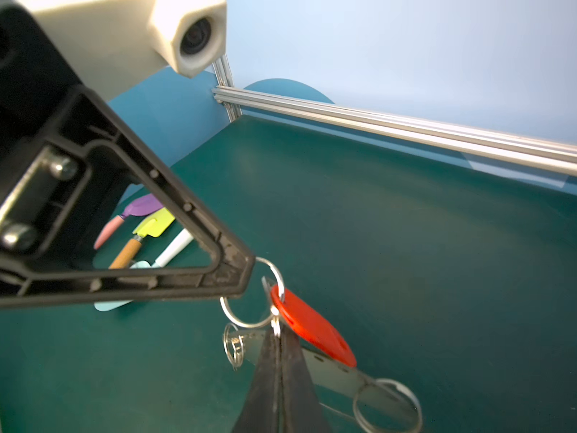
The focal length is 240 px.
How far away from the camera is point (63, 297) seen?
0.070 metres

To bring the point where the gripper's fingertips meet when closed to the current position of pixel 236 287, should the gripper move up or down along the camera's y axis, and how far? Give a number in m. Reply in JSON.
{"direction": "up", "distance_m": 0.020}

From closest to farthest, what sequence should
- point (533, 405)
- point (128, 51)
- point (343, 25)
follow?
point (128, 51) → point (533, 405) → point (343, 25)

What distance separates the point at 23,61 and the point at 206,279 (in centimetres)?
7.5

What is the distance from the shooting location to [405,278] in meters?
0.359

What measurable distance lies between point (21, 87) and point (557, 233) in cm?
55.4

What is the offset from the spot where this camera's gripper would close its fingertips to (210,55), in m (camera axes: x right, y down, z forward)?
(-0.033, -0.118, 0.015)

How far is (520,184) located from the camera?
43.3 centimetres

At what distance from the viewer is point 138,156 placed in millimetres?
81

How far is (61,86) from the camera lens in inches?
2.62

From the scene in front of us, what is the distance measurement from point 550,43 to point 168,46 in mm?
478

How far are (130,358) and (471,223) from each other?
1.769ft

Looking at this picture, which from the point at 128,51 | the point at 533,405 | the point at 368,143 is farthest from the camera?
the point at 368,143

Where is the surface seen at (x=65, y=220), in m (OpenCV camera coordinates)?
(-0.067, 0.001, 0.070)

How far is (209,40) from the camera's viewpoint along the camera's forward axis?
0.109 m

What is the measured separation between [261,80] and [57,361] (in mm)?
671

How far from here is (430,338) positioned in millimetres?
308

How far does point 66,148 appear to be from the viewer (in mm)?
67

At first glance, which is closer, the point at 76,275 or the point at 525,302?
the point at 76,275

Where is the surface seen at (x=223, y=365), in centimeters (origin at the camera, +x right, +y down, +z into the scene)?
(-8.4, 17.5, 31.9)

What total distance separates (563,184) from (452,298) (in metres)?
0.282

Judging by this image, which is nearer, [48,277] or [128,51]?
[48,277]

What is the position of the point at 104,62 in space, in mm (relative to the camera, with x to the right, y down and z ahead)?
(-70, -55, 85)

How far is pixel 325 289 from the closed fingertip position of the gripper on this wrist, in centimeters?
27.8

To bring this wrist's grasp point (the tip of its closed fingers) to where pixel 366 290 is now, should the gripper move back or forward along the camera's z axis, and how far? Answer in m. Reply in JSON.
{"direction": "forward", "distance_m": 0.256}

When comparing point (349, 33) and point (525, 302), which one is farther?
point (349, 33)

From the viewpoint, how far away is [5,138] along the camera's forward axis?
63 mm
